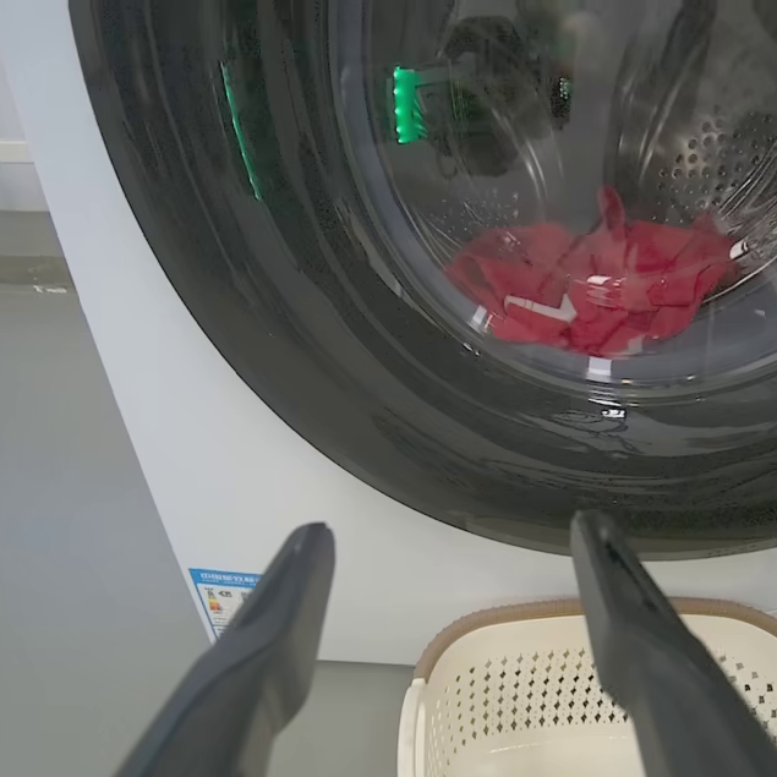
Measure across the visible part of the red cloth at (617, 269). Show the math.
Physical size: about 13.5 cm
Edges: (489, 316), (718, 234)
Size in the image = sqrt((718 - 489)^2 + (316 - 234)^2) = 243 px
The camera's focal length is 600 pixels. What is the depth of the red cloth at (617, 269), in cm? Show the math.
Depth = focal length * physical size / size in the image = 600 * 13.5 / 243 = 33.3 cm
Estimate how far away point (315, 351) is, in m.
0.29
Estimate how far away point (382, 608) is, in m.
0.45
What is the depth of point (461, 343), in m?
0.32
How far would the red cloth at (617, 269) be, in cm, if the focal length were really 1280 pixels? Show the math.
Depth = focal length * physical size / size in the image = 1280 * 13.5 / 243 = 71.1 cm
